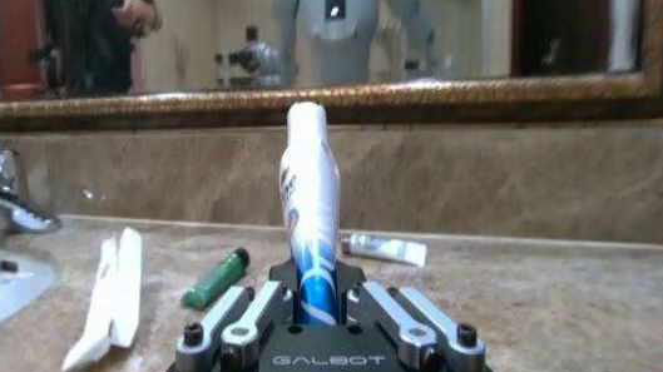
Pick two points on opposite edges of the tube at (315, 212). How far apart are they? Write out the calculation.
Real size ≈ 2.9 cm
Edge pixels: (284, 213), (339, 212)
Apparent size = √((339 − 284)² + (213 − 212)²) = 55 px
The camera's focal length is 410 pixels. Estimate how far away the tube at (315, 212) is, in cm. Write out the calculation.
Distance from the camera = focal length × real size / apparent size = 410 × 2.9 / 55 = 21.6 cm
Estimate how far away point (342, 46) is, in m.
1.41
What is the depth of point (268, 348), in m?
0.13
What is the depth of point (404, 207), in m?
0.63
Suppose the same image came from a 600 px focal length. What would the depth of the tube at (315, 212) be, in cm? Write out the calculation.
Distance from the camera = focal length × real size / apparent size = 600 × 2.9 / 55 = 31.6 cm
